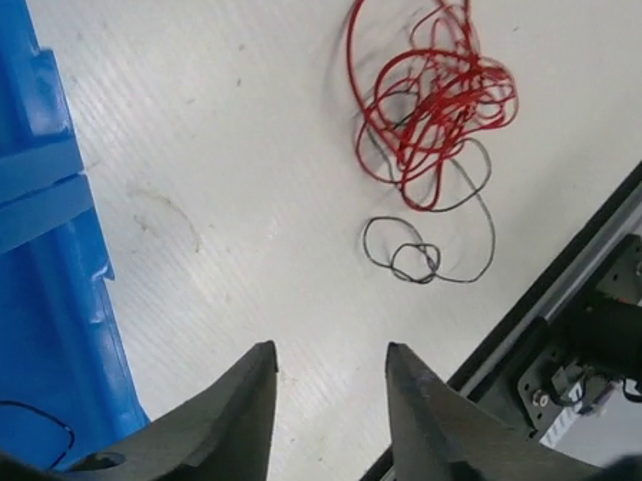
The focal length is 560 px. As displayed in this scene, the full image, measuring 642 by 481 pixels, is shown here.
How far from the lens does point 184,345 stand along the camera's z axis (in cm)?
29.3

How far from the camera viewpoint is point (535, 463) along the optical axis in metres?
0.068

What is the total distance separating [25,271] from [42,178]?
0.290 ft

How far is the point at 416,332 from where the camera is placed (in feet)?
1.261

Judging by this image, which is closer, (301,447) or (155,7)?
(155,7)

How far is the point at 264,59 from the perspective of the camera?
0.295 metres

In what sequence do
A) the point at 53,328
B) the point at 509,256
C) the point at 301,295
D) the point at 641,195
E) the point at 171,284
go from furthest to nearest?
1. the point at 641,195
2. the point at 509,256
3. the point at 301,295
4. the point at 171,284
5. the point at 53,328

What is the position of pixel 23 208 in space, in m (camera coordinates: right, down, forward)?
(-0.082, -0.009, 0.157)

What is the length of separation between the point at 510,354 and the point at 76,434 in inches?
12.99

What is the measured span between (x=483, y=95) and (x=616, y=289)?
24.9 cm

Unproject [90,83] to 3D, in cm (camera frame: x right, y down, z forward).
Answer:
(-10.0, -6.8, 25.2)

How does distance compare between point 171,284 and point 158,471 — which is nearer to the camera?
point 158,471

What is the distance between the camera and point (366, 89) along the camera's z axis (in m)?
0.332

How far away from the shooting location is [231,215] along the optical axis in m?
0.297

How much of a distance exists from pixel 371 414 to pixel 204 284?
15.7 cm

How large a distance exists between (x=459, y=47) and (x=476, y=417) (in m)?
0.320

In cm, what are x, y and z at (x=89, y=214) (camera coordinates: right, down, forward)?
(-8.3, -0.9, 20.5)

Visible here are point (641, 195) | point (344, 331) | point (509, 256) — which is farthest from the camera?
point (641, 195)

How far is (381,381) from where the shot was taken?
0.374 metres

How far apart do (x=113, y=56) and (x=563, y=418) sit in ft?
1.552

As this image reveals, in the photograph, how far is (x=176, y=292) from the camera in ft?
0.940

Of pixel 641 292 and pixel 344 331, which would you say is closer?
pixel 344 331

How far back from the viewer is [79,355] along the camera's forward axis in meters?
0.228
